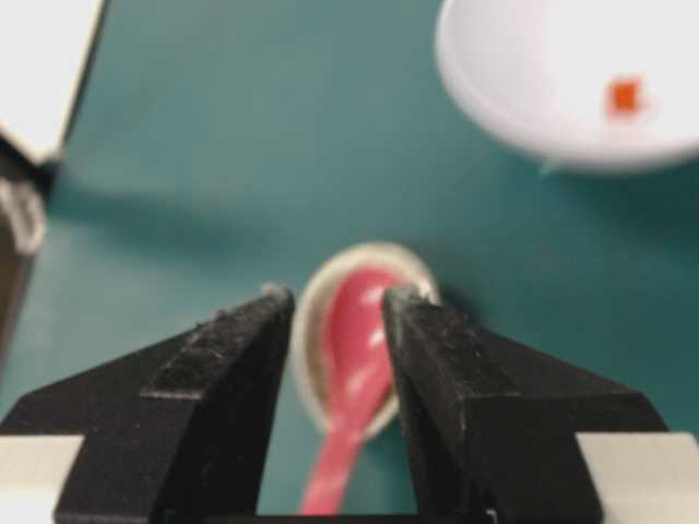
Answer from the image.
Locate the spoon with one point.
(355, 377)
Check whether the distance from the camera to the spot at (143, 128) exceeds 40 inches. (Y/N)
N.
